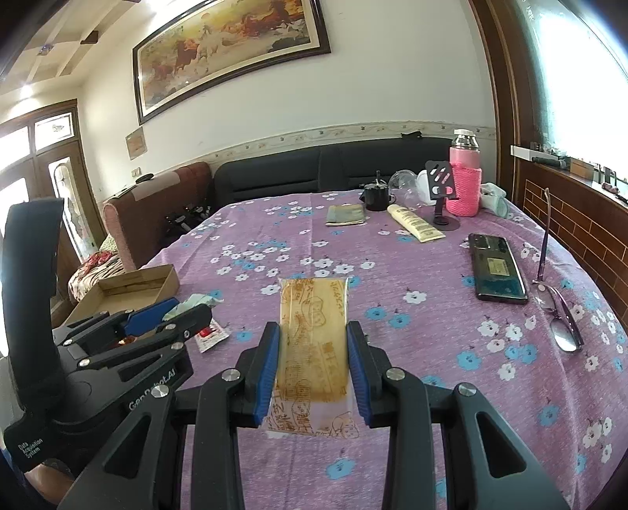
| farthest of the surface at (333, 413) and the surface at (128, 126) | surface at (128, 126) |
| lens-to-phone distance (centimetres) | 26.2 |
